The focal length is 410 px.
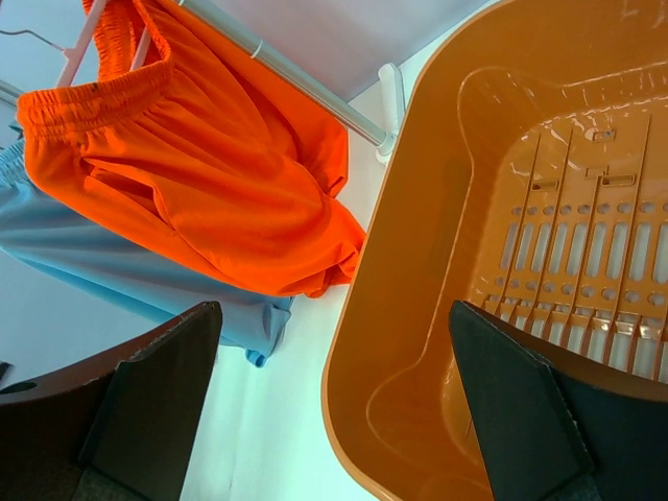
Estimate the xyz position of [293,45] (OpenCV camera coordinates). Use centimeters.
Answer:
(-7.8, -36.7, 71.2)

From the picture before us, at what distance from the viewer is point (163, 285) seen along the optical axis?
558 mm

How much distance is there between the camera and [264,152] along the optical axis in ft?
1.955

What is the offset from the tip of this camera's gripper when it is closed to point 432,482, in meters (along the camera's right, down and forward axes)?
(0.068, 0.141, 0.136)

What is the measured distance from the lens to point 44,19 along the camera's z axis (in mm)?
686

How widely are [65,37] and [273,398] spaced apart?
723 millimetres

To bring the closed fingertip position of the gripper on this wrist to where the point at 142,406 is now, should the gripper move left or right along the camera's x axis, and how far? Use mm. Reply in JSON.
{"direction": "left", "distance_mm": 42}

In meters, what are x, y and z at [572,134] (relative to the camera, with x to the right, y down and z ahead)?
(0.234, -0.121, 0.405)

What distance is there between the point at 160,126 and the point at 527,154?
0.418 m

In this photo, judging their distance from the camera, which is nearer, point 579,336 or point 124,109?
point 579,336

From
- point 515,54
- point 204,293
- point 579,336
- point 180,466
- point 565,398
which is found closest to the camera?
point 565,398

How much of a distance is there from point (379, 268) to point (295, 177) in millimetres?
321

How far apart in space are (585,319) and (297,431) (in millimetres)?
391

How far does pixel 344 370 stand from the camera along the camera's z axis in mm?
326

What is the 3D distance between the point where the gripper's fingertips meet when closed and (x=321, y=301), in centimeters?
47.5

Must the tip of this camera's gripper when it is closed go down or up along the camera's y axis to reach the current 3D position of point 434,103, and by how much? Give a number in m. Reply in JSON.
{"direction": "up", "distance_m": 0.159}

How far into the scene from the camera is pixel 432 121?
1.245 feet

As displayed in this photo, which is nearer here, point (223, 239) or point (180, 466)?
point (180, 466)

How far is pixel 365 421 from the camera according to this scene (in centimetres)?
31.8

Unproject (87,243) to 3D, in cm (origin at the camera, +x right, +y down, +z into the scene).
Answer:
(-31.8, -1.4, 51.2)

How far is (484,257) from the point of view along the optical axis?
1.390 feet

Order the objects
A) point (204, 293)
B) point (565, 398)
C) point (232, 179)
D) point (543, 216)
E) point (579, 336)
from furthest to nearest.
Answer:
point (204, 293) > point (232, 179) > point (543, 216) > point (579, 336) > point (565, 398)

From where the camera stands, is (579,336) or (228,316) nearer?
(579,336)

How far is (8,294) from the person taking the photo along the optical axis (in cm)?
75.4

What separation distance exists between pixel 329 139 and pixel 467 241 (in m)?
0.384

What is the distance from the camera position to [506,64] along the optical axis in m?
0.377

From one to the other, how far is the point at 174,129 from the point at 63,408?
0.495 metres
